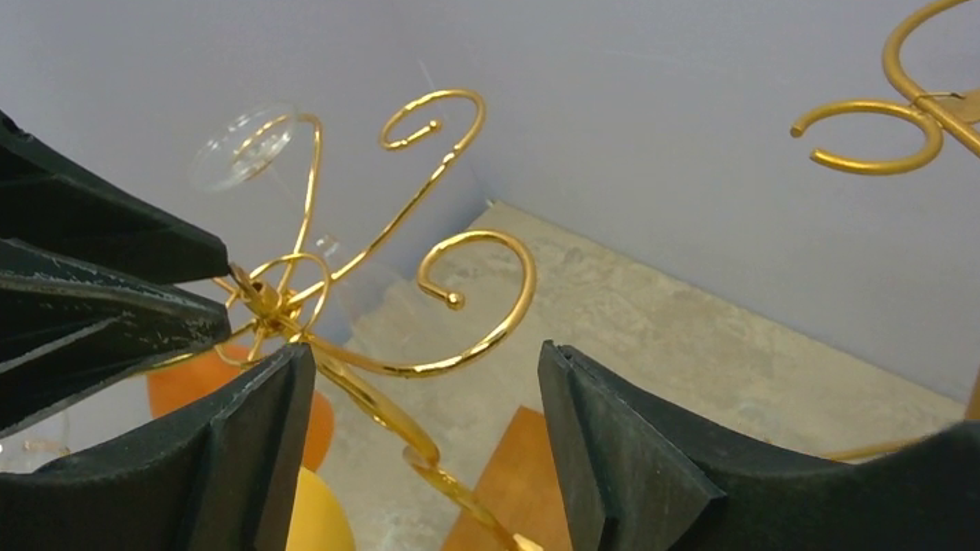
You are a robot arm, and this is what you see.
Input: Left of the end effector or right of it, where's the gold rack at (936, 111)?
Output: right
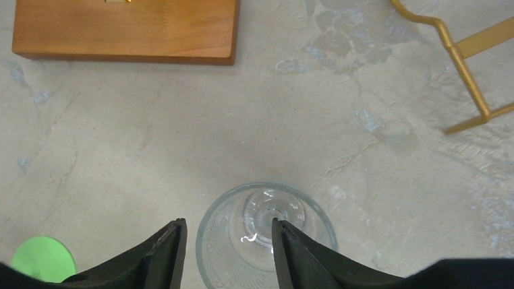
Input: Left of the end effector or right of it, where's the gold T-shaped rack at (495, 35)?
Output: right
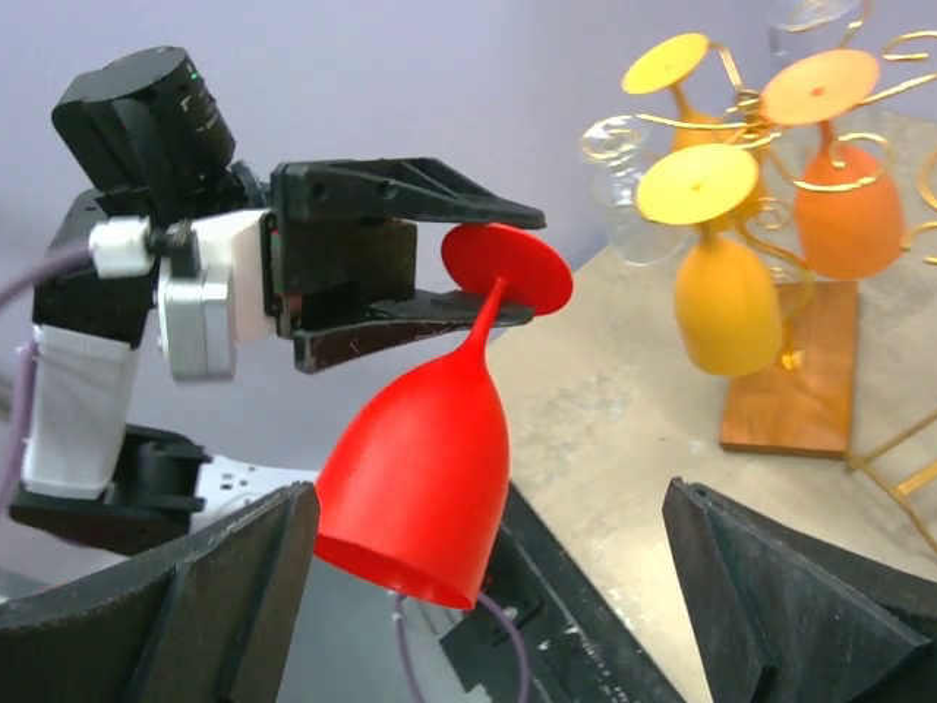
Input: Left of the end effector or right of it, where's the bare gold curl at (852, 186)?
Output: right
